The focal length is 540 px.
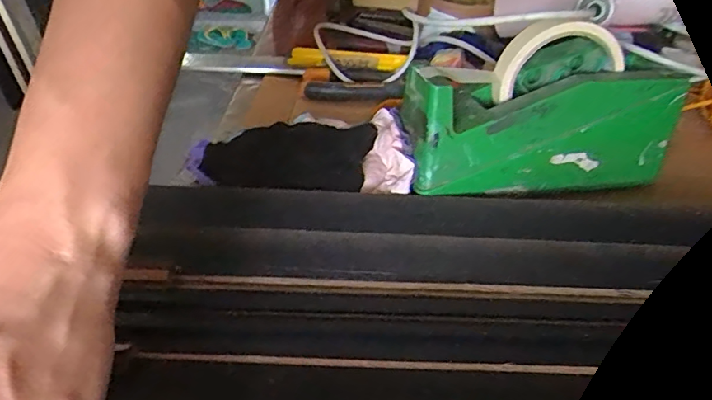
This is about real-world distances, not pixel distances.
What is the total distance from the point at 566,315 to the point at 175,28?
0.256 meters

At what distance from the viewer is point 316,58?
22.70 inches

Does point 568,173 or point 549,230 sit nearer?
point 549,230

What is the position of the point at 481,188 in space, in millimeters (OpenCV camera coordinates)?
(92, -8, 396)

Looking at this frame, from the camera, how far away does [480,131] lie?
383 mm

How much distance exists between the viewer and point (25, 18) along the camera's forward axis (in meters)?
2.021

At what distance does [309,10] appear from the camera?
0.596 m

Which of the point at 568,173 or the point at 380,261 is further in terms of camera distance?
the point at 568,173

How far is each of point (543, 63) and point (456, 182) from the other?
0.114m

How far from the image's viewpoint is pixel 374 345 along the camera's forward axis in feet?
0.934

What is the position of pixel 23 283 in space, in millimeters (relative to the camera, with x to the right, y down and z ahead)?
(-121, 30, 198)

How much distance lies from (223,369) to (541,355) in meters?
0.164

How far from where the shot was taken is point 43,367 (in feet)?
0.637

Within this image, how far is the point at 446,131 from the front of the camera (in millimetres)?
377

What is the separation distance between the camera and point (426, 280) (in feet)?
1.061

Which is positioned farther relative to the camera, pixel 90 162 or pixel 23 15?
pixel 23 15

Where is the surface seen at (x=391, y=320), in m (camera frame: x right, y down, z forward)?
(0.020, 0.066, 0.298)

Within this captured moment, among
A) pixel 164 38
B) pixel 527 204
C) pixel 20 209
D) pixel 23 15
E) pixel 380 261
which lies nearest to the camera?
pixel 20 209

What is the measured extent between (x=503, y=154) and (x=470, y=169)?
27 mm

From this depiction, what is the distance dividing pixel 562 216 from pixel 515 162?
0.166 feet

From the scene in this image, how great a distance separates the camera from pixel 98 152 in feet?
0.721

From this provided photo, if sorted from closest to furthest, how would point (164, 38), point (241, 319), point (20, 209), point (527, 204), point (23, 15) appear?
point (20, 209)
point (164, 38)
point (241, 319)
point (527, 204)
point (23, 15)

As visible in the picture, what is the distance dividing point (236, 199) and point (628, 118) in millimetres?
291
